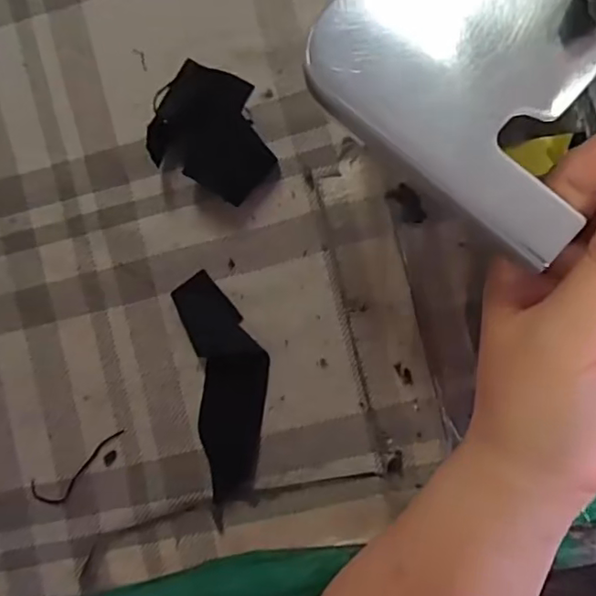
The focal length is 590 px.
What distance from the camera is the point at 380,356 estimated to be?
0.285m

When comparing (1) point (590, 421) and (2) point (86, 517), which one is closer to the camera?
(1) point (590, 421)

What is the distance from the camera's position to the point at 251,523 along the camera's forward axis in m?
0.293

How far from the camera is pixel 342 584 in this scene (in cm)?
27.1

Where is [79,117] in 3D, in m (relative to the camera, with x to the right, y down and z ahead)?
(-0.115, -0.095, 0.309)

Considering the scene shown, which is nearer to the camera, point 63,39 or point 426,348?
point 426,348

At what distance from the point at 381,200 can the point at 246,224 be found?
0.068 meters

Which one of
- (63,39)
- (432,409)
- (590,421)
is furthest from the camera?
(63,39)

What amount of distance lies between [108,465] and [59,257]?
0.111 m

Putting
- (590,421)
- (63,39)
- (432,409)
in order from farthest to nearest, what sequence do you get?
(63,39) → (432,409) → (590,421)

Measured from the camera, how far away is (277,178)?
0.293m

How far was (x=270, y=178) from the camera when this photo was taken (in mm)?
293

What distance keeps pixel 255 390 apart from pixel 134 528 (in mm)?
95

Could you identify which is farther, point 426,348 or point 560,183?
point 426,348

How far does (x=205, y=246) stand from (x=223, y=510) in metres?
0.133

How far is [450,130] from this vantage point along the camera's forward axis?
19.2cm

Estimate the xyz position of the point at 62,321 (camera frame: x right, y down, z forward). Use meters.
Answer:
(-0.123, 0.012, 0.307)

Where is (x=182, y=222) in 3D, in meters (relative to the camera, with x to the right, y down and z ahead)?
(-0.059, -0.039, 0.300)

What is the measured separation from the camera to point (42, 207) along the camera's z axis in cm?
31.0

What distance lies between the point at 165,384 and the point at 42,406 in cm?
7.0

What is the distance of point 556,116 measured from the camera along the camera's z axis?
0.188 meters

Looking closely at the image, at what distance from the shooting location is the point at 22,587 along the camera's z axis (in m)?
0.303

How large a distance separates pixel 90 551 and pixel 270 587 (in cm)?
9.4
